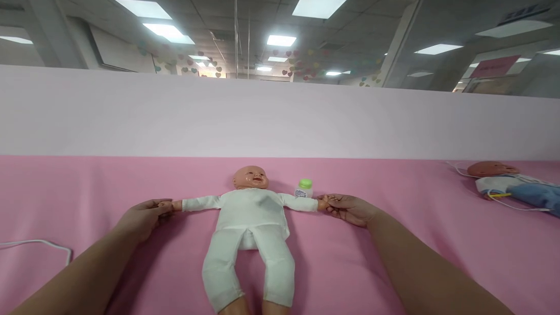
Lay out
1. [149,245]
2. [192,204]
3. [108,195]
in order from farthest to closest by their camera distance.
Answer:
[108,195], [192,204], [149,245]

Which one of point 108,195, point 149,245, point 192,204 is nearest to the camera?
point 149,245

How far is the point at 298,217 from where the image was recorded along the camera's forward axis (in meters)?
0.465

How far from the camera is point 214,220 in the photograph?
16.93 inches

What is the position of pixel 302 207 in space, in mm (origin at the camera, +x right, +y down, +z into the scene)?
(59, 184, 460)

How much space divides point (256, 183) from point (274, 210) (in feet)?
0.374

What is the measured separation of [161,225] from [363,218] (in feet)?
1.661

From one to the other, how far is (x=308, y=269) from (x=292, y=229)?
0.111 m

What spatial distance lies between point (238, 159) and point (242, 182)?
319mm

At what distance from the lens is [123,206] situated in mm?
454

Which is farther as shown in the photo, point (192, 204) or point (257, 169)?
point (257, 169)

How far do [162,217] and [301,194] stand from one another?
0.399 meters

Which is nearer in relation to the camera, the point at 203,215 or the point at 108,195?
the point at 203,215

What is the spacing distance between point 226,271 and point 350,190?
0.521 meters

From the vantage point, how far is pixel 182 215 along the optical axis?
414 millimetres

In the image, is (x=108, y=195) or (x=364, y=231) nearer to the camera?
(x=364, y=231)

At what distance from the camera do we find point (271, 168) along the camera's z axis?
73.7 centimetres

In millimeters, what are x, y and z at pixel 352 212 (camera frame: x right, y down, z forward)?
(184, 188, 440)

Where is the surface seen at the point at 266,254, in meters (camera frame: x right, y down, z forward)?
(-0.025, 0.232, 0.293)

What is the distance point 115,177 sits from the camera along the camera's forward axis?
0.573m

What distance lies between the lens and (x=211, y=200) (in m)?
0.458

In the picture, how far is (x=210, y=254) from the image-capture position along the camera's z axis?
11.68 inches

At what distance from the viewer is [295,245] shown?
15.02 inches
